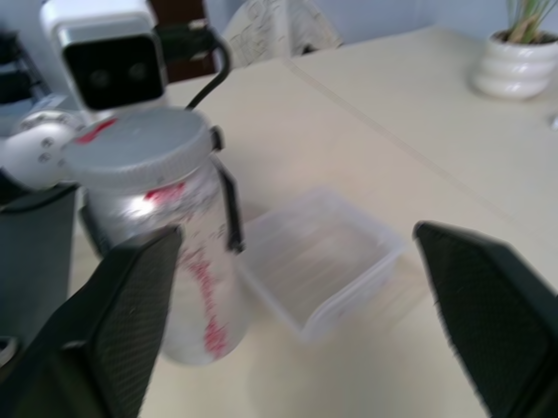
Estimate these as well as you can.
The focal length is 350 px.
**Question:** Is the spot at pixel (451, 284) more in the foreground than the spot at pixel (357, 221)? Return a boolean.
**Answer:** True

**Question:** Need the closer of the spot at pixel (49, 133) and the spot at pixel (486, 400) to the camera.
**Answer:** The spot at pixel (486, 400).

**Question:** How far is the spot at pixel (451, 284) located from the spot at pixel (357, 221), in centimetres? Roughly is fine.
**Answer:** 24 centimeters.

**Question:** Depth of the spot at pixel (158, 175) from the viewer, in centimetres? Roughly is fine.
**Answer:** 11 centimeters.

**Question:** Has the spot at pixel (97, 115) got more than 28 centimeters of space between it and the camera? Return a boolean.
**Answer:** False

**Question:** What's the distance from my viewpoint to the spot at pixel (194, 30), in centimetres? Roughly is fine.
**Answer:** 18 centimeters.

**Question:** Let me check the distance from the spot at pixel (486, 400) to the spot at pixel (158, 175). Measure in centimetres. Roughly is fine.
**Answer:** 10 centimeters.

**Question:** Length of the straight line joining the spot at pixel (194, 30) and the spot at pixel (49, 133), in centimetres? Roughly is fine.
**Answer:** 13 centimeters.

